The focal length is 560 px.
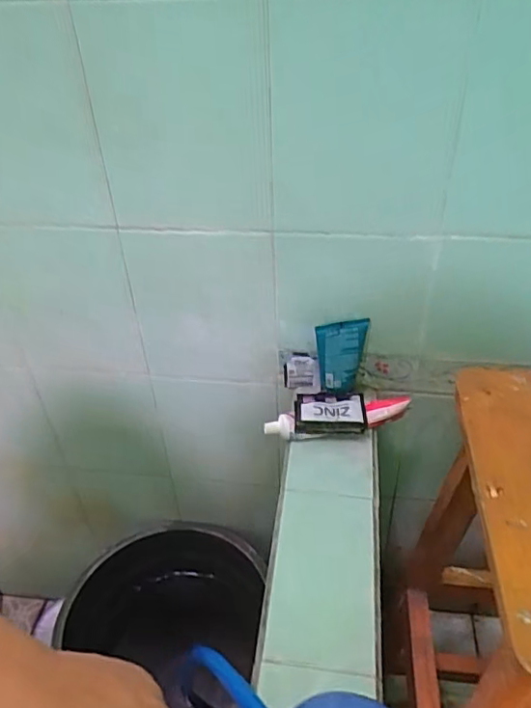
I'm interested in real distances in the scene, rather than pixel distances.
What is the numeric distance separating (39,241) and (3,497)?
604 millimetres

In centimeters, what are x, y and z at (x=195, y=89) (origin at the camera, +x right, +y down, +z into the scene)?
(-7.6, -28.6, 60.0)

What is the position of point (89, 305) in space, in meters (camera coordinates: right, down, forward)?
(-0.263, -0.073, 0.830)

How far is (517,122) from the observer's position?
23.66 inches

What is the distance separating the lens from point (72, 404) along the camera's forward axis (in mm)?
986

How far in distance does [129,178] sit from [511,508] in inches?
33.45

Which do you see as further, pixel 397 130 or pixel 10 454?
pixel 10 454

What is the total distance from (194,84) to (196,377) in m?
0.429

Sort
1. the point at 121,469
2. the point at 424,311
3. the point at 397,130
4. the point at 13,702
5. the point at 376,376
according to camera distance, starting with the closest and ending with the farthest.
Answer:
the point at 13,702 → the point at 397,130 → the point at 424,311 → the point at 376,376 → the point at 121,469

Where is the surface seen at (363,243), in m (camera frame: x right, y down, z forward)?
(0.117, -0.132, 0.662)

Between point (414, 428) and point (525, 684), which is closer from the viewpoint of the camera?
point (525, 684)

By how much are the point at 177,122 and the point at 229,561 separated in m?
0.815

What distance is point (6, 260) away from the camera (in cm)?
81.6

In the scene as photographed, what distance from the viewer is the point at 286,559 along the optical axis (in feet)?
2.002

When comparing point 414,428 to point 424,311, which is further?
point 414,428

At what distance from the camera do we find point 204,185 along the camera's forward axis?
0.965 metres

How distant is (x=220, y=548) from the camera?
1090 millimetres

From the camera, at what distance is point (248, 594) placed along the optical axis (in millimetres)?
1149

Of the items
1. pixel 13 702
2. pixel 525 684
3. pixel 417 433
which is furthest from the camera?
pixel 417 433

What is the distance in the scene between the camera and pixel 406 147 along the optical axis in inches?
25.33

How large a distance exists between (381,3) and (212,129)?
10.52 inches

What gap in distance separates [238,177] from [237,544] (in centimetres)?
67.5

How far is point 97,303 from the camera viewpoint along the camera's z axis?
823mm
